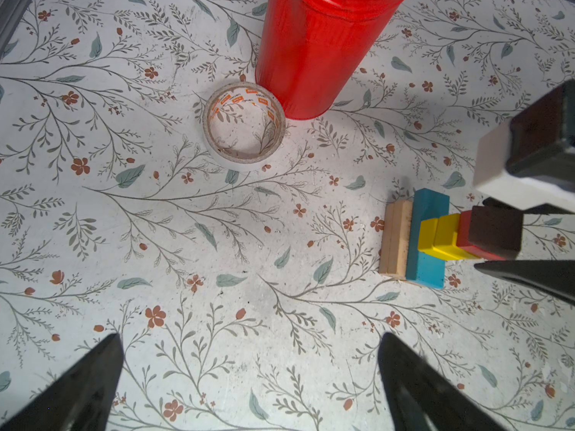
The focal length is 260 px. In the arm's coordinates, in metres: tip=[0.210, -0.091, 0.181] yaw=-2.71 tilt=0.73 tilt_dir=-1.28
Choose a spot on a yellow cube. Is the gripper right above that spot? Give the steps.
Yellow cube: at (427, 235)
Where the gripper would land: (225, 302)
Offset right in the image ≈ 0.186 m
Offset up in the image ≈ 0.057 m
Image right, in the arm's axes = (cos(yaw), sin(yaw)) = (cos(-2.71), sin(-2.71)) = (-0.908, -0.418)
Image up, in the arm's axes = (-sin(yaw), cos(yaw)) = (0.418, -0.908)
Move = offset right × image right + offset up × image up = 0.186 × (-0.908, -0.418) + 0.057 × (0.418, -0.908) = (-0.145, -0.130) m
New position = tip + move = (0.210, -0.091) + (-0.145, -0.130) = (0.065, -0.221) m
Length of the move = √((-0.145)² + (-0.130)²) = 0.195 m
Lined up (within 0.02 m)? 0.195 ≥ 0.02, so no
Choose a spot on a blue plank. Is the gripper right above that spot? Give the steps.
Blue plank: at (424, 270)
Where the gripper would land: (225, 302)
Offset right in the image ≈ 0.187 m
Offset up in the image ≈ 0.027 m
Image right, in the arm's axes = (cos(yaw), sin(yaw)) = (cos(-2.71), sin(-2.71)) = (-0.908, -0.418)
Image up, in the arm's axes = (-sin(yaw), cos(yaw)) = (0.418, -0.908)
Move = offset right × image right + offset up × image up = 0.187 × (-0.908, -0.418) + 0.027 × (0.418, -0.908) = (-0.159, -0.103) m
New position = tip + move = (0.210, -0.091) + (-0.159, -0.103) = (0.051, -0.194) m
Length of the move = √((-0.159)² + (-0.103)²) = 0.189 m
Lined up (within 0.02 m)? 0.189 ≥ 0.02, so no
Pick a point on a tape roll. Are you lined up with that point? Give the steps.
Tape roll: at (243, 113)
Where the gripper would land: (225, 302)
Offset right in the image ≈ 0.017 m
Offset up in the image ≈ 0.197 m
Image right, in the arm's axes = (cos(yaw), sin(yaw)) = (cos(-2.71), sin(-2.71)) = (-0.908, -0.418)
Image up, in the arm's axes = (-sin(yaw), cos(yaw)) = (0.418, -0.908)
Move = offset right × image right + offset up × image up = 0.017 × (-0.908, -0.418) + 0.197 × (0.418, -0.908) = (0.067, -0.186) m
New position = tip + move = (0.210, -0.091) + (0.067, -0.186) = (0.277, -0.277) m
Length of the move = √(0.067² + (-0.186)²) = 0.198 m
Lined up (within 0.02 m)? 0.198 ≥ 0.02, so no
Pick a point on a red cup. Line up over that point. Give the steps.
Red cup: at (327, 20)
Where the gripper would land: (225, 302)
Offset right in the image ≈ 0.065 m
Offset up in the image ≈ 0.194 m
Image right, in the arm's axes = (cos(yaw), sin(yaw)) = (cos(-2.71), sin(-2.71)) = (-0.908, -0.418)
Image up, in the arm's axes = (-sin(yaw), cos(yaw)) = (0.418, -0.908)
Move = offset right × image right + offset up × image up = 0.065 × (-0.908, -0.418) + 0.194 × (0.418, -0.908) = (0.022, -0.203) m
New position = tip + move = (0.210, -0.091) + (0.022, -0.203) = (0.232, -0.294) m
Length of the move = √(0.022² + (-0.203)²) = 0.204 m
Lined up to begin with (within 0.02 m)? 0.204 ≥ 0.02, so no
